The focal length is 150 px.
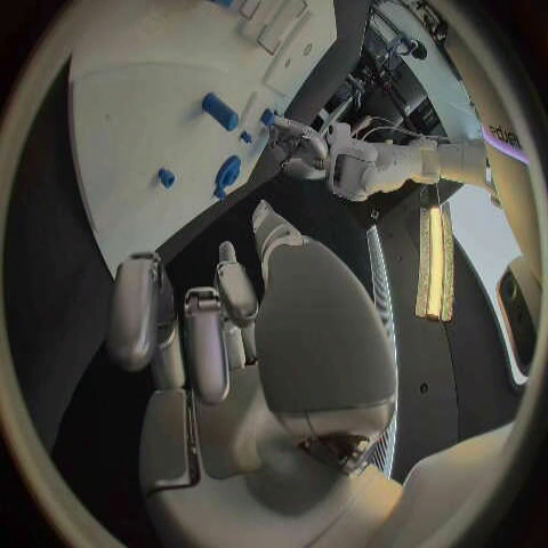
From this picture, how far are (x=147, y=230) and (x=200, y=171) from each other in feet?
0.331

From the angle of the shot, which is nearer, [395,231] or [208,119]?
[208,119]

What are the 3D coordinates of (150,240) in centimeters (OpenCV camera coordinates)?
(-17.8, -4.0, 18.9)

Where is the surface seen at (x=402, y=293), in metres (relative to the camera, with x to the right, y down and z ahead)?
(1.535, 0.187, 1.386)

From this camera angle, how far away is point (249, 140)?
239 mm

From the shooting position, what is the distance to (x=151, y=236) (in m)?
0.187

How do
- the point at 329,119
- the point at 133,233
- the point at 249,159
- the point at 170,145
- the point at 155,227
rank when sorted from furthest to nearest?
the point at 329,119
the point at 249,159
the point at 155,227
the point at 133,233
the point at 170,145

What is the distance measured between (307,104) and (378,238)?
2.402m

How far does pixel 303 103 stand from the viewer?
1.080 ft

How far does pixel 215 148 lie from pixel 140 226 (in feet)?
0.435

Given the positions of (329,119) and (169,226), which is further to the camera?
(329,119)

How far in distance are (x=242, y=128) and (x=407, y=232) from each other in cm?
244.8

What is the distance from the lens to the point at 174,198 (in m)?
0.181

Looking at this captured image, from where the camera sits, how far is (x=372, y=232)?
227.5 centimetres

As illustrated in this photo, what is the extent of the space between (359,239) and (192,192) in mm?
2425

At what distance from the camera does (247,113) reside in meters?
0.184

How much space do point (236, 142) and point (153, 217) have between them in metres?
0.171

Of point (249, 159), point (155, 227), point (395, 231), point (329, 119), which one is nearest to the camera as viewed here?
point (155, 227)

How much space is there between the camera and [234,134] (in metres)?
0.203

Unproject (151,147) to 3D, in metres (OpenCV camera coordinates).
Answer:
(-0.098, -0.084, 0.089)

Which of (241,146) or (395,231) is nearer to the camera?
(241,146)

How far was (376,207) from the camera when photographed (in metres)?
2.201

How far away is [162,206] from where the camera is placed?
16.7cm
